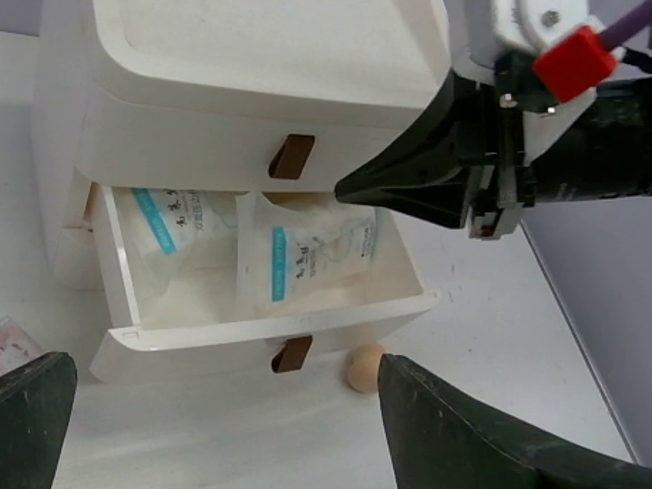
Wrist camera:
[request] Would moving the gripper 7.5 centimetres in its pointing direction leave it still before the drawer near <177, 334>? Reply YES or NO.
[reply] YES
[request] Determine whether the drawer near <177, 334> is positioned to the right of the gripper in the frame. Reply YES or NO.
[reply] NO
